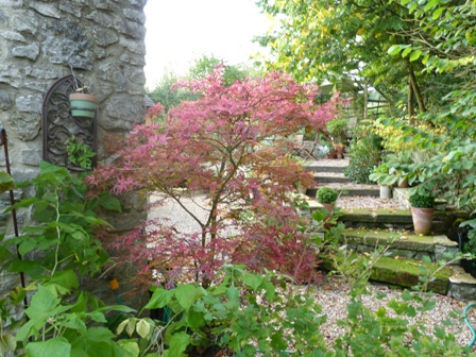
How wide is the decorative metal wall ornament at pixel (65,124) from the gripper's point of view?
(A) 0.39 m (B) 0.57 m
(A) 0.39 m

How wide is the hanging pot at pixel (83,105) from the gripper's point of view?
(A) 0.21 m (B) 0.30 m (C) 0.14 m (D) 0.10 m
(A) 0.21 m

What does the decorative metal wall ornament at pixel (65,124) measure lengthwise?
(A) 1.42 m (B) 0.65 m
(B) 0.65 m

